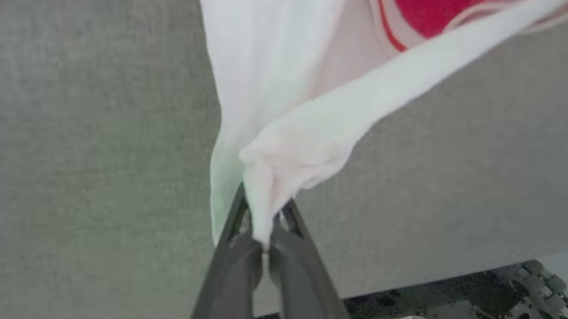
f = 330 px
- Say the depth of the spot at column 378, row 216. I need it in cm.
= 16.8
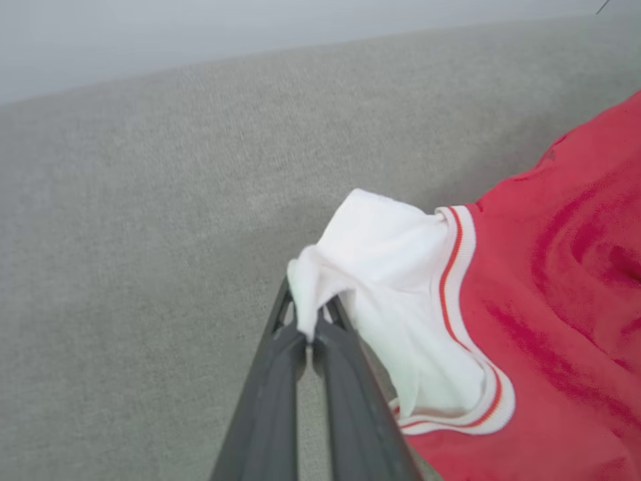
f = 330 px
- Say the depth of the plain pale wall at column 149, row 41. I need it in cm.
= 34.2
